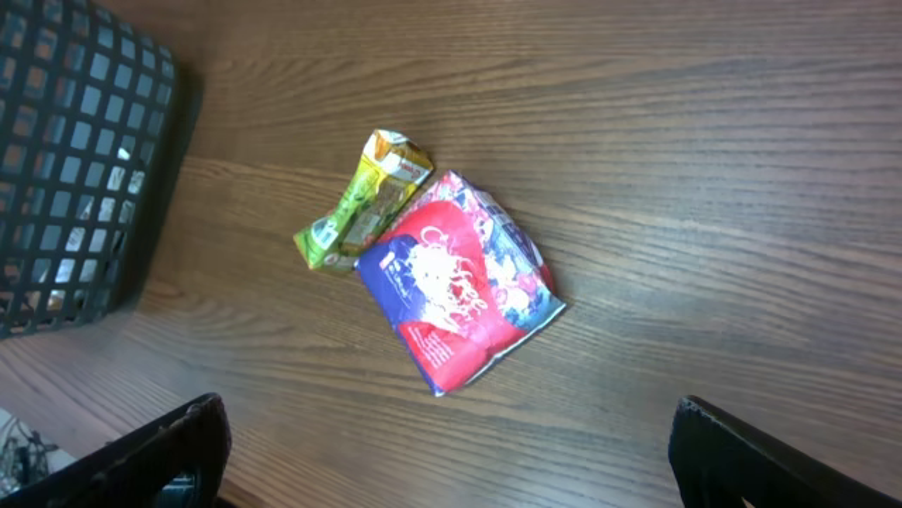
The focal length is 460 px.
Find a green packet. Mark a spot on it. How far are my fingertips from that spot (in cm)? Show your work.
Where the fingertips would meet: at (445, 419), depth ≈ 9.5 cm
Green packet: at (336, 239), depth ≈ 39.1 cm
Ahead = object depth - fingertip depth = 39.1 - 9.5 = 29.6 cm
Right of the fingertips ≈ -9.4 cm
Down from the fingertips ≈ -4.6 cm
Total distance = sqrt(ahead^2 + right^2 + down^2) = sqrt(29.6^2 + (-9.4)^2 + (-4.6)^2) = 31.4 cm
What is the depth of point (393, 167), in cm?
38.0
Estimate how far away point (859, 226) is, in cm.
28.8
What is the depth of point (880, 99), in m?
0.289
